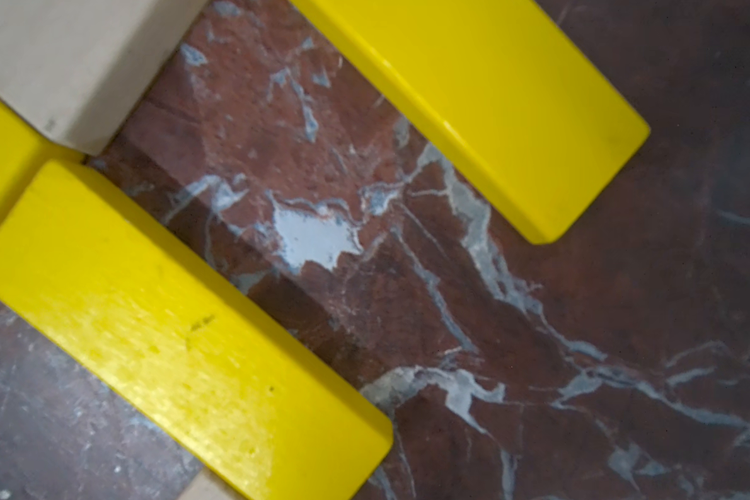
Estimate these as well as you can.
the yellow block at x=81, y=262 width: 0.03 metres
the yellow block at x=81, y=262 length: 0.09 metres
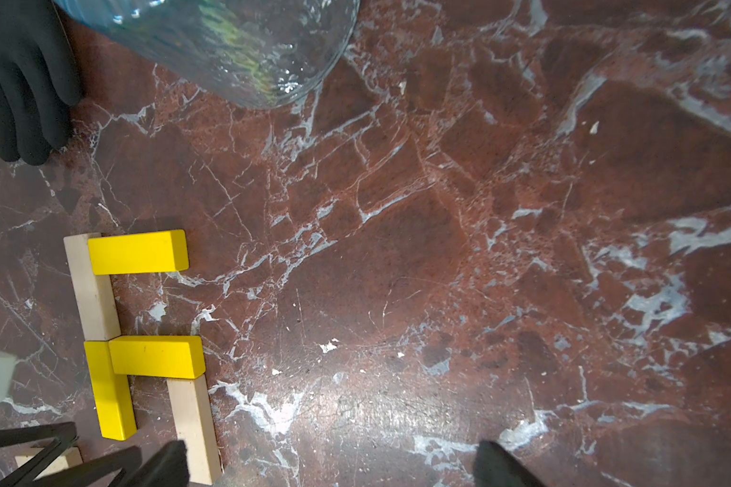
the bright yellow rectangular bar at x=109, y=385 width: 0.03 metres
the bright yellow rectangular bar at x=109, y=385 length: 0.09 metres
